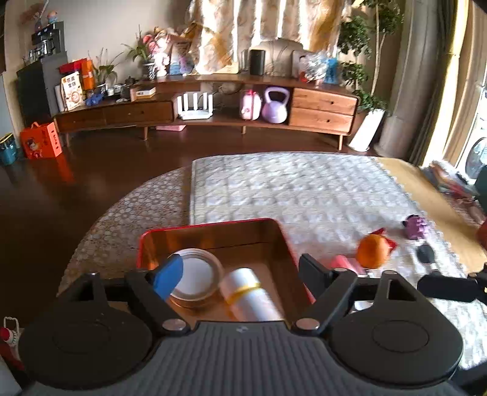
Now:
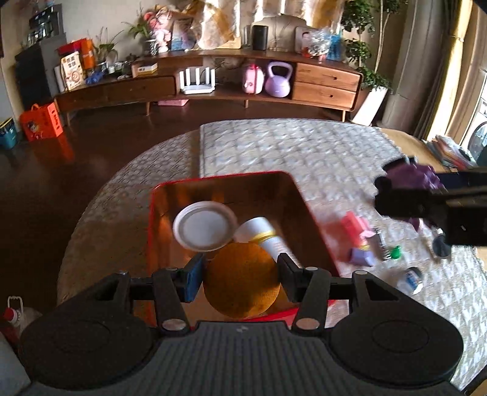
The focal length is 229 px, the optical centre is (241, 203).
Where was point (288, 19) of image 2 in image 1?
[285, 43]
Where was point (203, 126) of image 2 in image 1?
[195, 162]
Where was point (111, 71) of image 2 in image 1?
[110, 93]
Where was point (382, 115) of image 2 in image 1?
[379, 138]
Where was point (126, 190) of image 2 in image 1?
[117, 229]
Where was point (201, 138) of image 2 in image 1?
[192, 175]
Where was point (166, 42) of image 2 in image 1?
[164, 66]
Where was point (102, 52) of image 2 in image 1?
[102, 73]
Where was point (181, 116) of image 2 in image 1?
[178, 141]
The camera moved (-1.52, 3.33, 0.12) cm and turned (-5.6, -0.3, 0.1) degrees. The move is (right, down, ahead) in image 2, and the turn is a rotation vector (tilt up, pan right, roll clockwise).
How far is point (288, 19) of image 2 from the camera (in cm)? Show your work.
In image 1: (285, 43)
Lens distortion: too large to triangulate
Depth ≈ 133.5 cm
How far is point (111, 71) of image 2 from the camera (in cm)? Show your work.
In image 1: (110, 93)
Lens distortion: too large to triangulate
Depth ≈ 142.7 cm
